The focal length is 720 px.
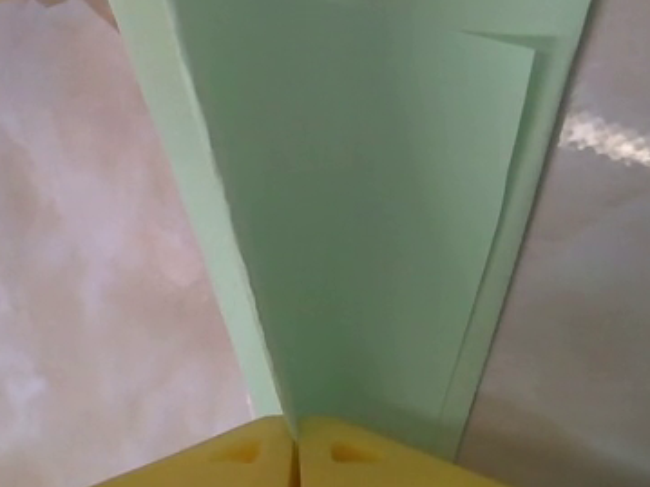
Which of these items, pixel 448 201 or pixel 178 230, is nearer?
pixel 448 201

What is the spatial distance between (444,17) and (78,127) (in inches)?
3.10

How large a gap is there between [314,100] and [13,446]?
10.8 cm

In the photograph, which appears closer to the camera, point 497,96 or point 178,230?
point 497,96

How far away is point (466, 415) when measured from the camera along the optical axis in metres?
0.091

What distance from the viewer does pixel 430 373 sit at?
0.094 m

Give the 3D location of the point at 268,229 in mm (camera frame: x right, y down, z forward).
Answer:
(-8, -2, 99)

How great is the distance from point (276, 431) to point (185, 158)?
0.052 metres

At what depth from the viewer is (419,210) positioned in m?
0.092

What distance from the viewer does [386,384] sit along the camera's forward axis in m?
0.096

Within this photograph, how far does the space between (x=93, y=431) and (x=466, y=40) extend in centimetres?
9.9

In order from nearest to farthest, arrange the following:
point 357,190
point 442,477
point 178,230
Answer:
1. point 442,477
2. point 357,190
3. point 178,230

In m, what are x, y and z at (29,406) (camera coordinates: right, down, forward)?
(-0.062, 0.034, 0.149)

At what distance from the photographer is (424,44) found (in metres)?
0.091

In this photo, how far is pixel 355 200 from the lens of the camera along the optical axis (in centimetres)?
9.5

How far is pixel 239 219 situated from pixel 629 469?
0.056 metres

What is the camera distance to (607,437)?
0.267 ft

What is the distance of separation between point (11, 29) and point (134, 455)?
93 mm

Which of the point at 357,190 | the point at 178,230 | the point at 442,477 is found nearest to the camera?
the point at 442,477

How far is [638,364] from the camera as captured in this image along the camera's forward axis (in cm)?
7.9

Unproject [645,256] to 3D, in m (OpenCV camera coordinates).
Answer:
(0.034, 0.001, 0.078)

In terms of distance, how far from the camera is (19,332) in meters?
0.151
